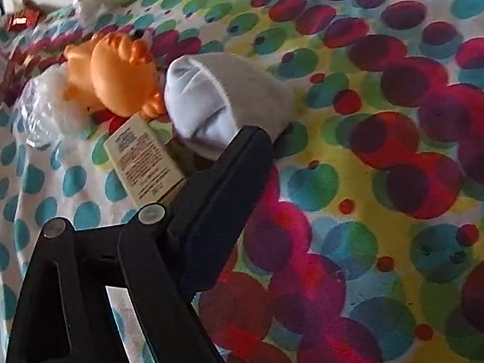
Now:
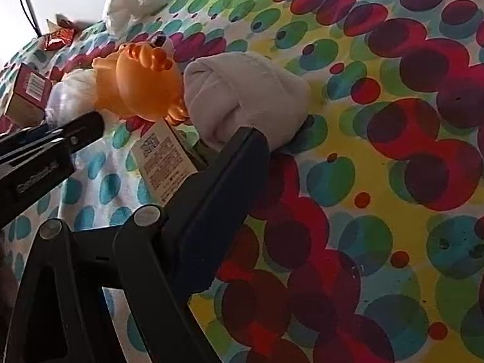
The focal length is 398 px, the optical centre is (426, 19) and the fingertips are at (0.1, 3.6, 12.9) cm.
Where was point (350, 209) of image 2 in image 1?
[334, 215]
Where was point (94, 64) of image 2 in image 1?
[67, 52]
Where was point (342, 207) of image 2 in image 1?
[326, 213]
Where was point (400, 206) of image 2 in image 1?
[383, 214]
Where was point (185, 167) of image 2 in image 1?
[166, 165]
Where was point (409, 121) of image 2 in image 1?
[390, 133]
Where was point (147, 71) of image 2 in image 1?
[124, 63]
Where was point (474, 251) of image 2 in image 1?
[455, 257]
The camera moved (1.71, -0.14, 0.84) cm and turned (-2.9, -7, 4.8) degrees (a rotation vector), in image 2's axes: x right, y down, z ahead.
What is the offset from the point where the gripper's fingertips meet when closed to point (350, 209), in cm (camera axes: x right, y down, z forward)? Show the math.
Match in image 1: (334, 215)
Lens distortion: large, but it mostly cancels out here
With the camera's turn undone = (334, 215) rotated by (2.9, 7, -4.8) degrees = (401, 192)
Parallax in x = 401 - 350 = 51 px
Pixels from centre = 401 - 426 = -25 px
Depth = (focal length * move right - pixels from centre * move ahead) / parallax = (398 * 1.71 - (-25) * 0.84) / 51 = (680.58 - (-21)) / 51 = 701.58 / 51 = 13.8 cm
Right of the camera: about -2.9 cm
Down from the camera: about 7.3 cm
From the fingertips = (right, down, depth) - fingertips = (-2.9, 7.3, 13.8) - (0.1, 3.6, 12.9) = (-3.0, 3.7, 0.9) cm
If I closed now, would that point be between the fingertips? no
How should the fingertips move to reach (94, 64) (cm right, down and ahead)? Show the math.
Match in image 1: (67, 52)
Lens distortion: too large to triangulate
Depth: about 19.8 cm
Right of the camera: about -22.5 cm
Down from the camera: about 3.1 cm
From the fingertips = (right, down, depth) - fingertips = (-22.5, 3.1, 19.8) - (0.1, 3.6, 12.9) = (-22.6, -0.5, 6.9) cm
If I closed now, would that point be between the fingertips? no
